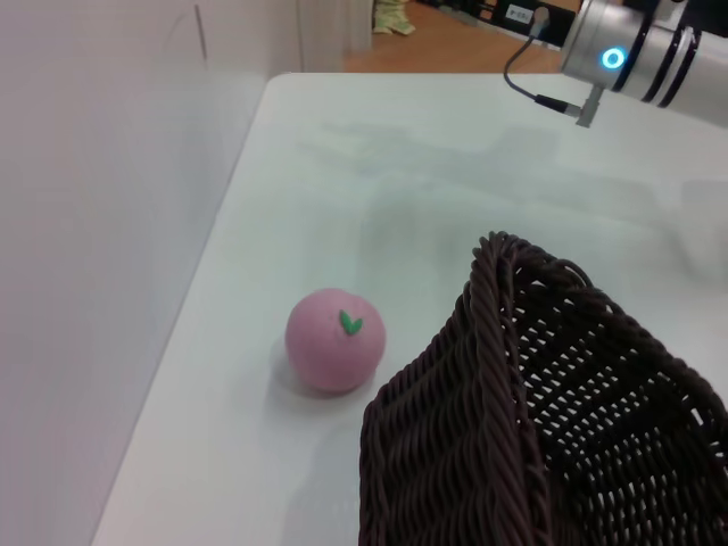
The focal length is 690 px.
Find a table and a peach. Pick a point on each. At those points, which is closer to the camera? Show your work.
Table: at (399, 171), depth ≈ 62.7 cm
Peach: at (333, 339), depth ≈ 41.7 cm
Comparison: 41.7 < 62.7
Answer: peach
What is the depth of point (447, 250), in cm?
54.7
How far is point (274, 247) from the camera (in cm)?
55.2
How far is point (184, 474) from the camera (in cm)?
41.0
